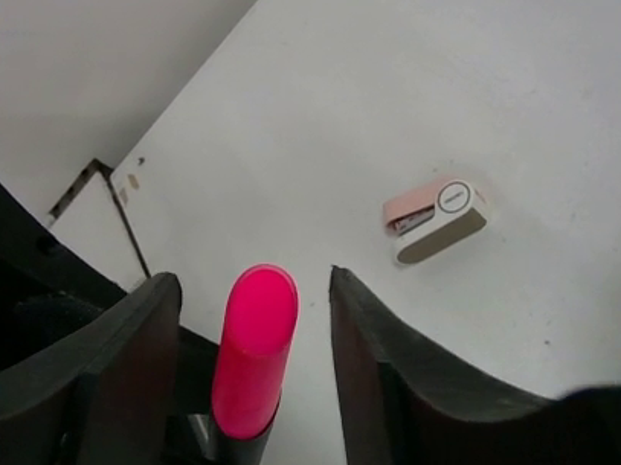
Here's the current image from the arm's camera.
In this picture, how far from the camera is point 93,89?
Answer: 0.63 metres
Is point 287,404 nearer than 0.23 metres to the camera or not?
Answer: no
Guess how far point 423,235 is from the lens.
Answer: 0.37 metres
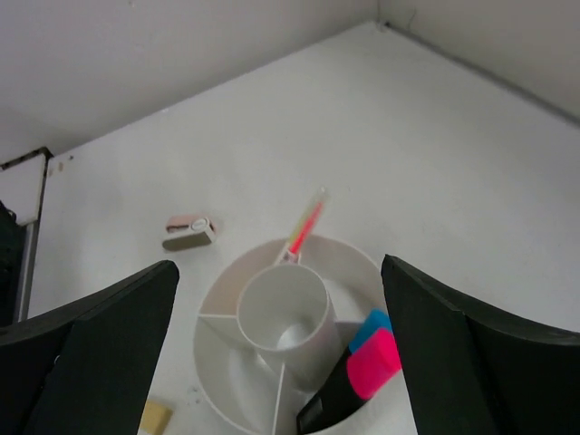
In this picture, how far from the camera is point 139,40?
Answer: 0.62 metres
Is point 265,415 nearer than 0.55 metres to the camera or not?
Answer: yes
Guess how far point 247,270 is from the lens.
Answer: 0.30 metres
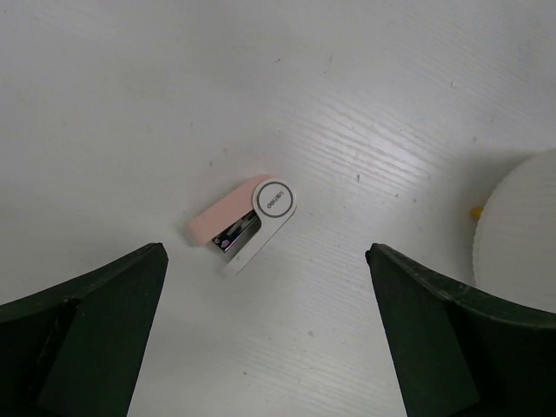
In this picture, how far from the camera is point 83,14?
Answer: 0.20 metres
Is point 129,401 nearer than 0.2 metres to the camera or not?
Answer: yes
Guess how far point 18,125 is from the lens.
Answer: 0.20 metres
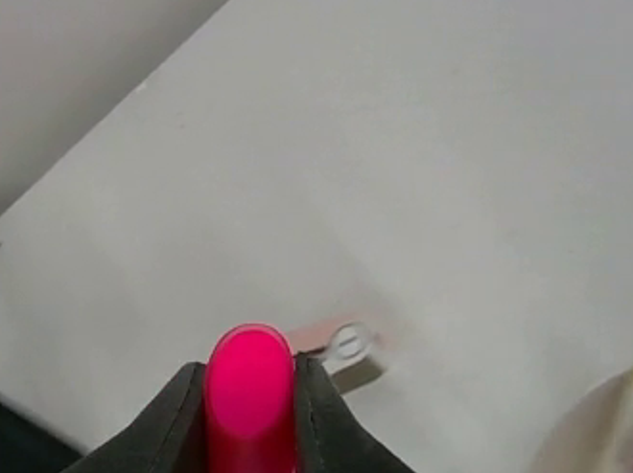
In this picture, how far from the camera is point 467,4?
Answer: 0.51 metres
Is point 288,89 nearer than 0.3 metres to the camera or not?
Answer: no
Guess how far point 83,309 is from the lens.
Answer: 0.55 metres
